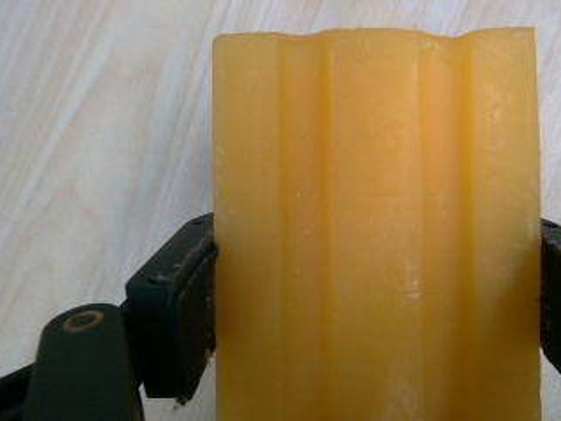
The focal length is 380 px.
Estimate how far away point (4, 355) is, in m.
0.14
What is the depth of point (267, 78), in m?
0.08
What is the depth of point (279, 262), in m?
0.08
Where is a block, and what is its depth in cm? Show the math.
Pixel: (376, 228)
Edges: (214, 224), (539, 224)
Apparent size = 539 - 214 = 325 px
True size ≈ 6.7 cm
Distance = focal length × true size / apparent size = 380 × 6.7 / 325 = 7.8 cm
